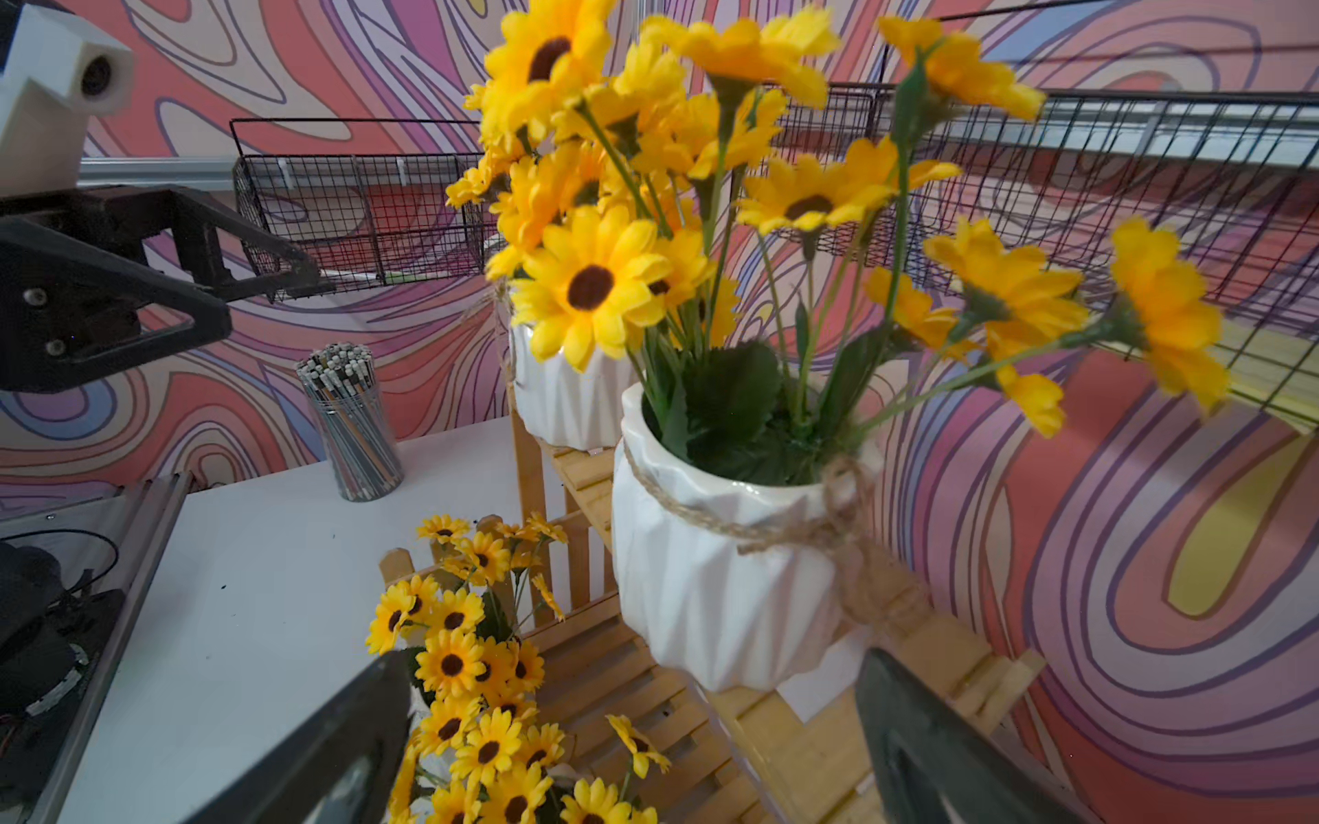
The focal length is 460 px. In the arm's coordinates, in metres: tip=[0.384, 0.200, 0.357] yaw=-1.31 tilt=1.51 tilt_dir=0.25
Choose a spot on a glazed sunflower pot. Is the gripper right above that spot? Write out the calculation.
Glazed sunflower pot: at (714, 585)
Where the gripper would land: below the picture
Error right in the picture ≈ 0.023 m
Error up in the picture ≈ 0.035 m
Picture right, in the arm's axes = (cos(yaw), sin(yaw)) = (cos(-1.31), sin(-1.31)) = (0.258, -0.966)
Picture up, in the arm's axes = (-sin(yaw), cos(yaw)) = (0.966, 0.258)
Move = error right · picture right + error up · picture up = 0.023 · (0.258, -0.966) + 0.035 · (0.966, 0.258) = (0.040, -0.013) m
Goal = tip + move = (0.384, 0.200) + (0.040, -0.013) = (0.424, 0.187) m
Distance to move = √(0.040² + (-0.013)²) = 0.042 m
Lined up (within 0.02 m)? 0.042 ≥ 0.02, so no
